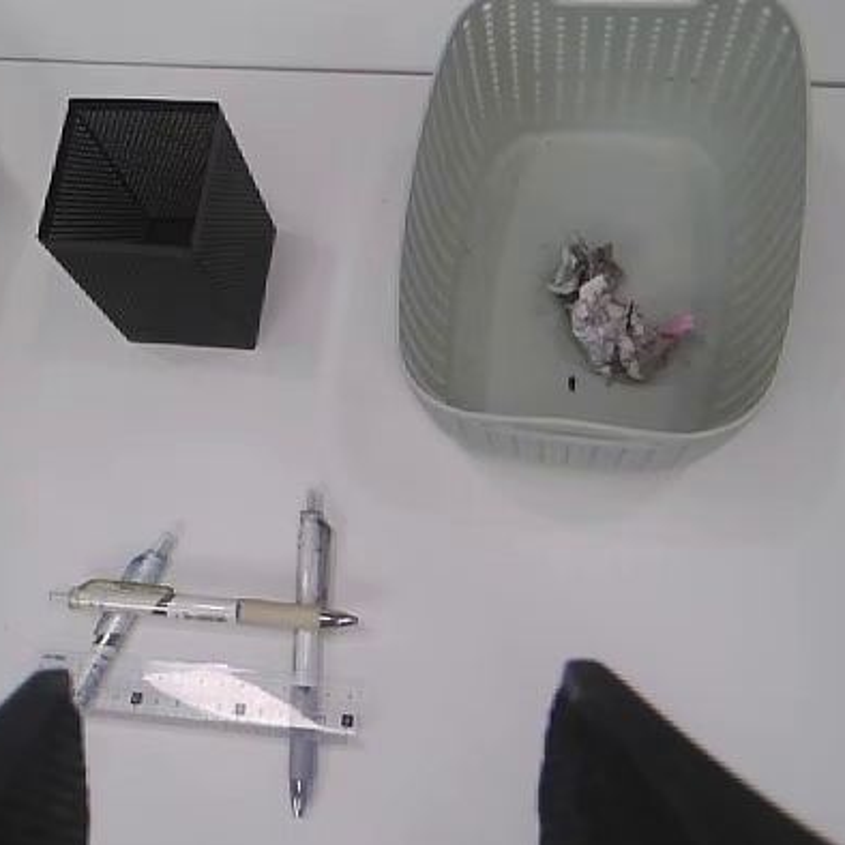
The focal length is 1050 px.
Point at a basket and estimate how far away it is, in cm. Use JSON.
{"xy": [644, 129], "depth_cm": 53.2}
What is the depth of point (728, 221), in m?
0.51
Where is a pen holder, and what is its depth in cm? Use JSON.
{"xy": [157, 224], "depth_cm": 56.2}
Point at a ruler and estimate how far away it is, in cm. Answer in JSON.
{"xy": [215, 695], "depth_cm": 48.9}
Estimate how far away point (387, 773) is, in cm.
47.1
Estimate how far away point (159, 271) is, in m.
0.47
